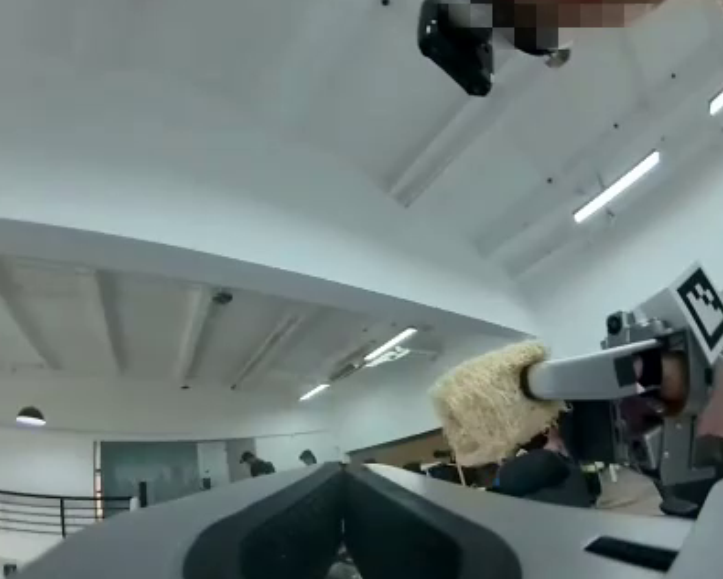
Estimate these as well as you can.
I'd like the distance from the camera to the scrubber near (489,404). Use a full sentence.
The distance from the camera to the scrubber near (489,404) is 0.160m.
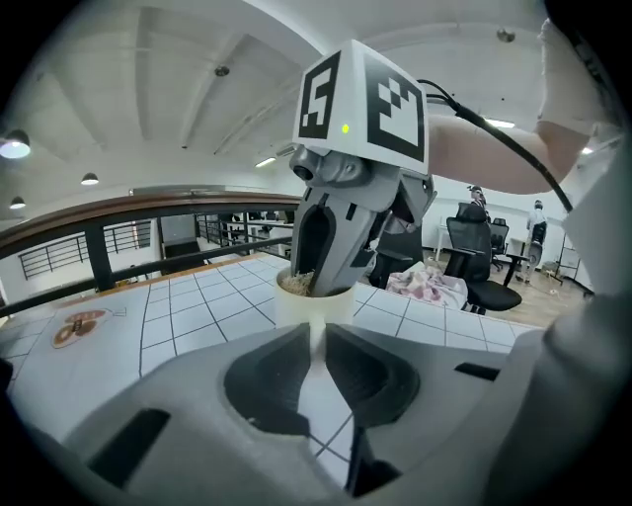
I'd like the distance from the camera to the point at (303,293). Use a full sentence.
The distance from the camera to the point at (303,293) is 0.136m.
